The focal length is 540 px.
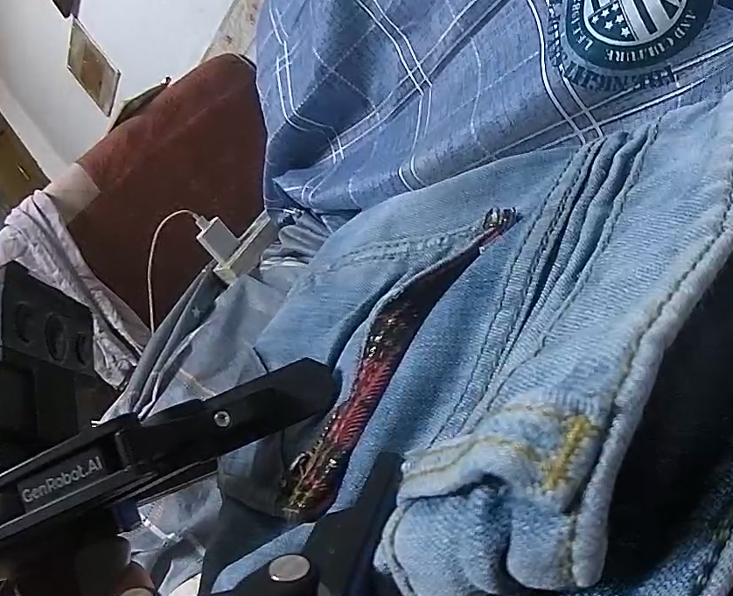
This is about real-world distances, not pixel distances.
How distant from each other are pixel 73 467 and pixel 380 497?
9.8cm

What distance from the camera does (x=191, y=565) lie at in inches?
16.81

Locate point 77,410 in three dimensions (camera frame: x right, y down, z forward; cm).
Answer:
(-13.6, 4.8, 21.8)

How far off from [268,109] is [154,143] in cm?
44.2

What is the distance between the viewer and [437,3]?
1.442 ft

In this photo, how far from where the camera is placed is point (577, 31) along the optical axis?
12.83 inches

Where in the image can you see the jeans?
[575,370]

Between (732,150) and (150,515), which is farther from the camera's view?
(150,515)

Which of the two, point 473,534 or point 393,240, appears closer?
point 473,534

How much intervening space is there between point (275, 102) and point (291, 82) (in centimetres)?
3.9

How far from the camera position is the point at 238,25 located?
1058mm

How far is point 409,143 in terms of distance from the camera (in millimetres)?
494

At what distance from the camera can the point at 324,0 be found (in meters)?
0.517

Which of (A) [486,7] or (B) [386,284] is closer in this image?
(B) [386,284]

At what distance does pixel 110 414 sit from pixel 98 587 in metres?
0.486

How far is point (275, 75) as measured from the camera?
0.628 m

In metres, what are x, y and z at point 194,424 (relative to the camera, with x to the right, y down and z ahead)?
(-0.055, 0.038, 0.160)

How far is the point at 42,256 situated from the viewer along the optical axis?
809 millimetres

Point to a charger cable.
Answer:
[208,238]
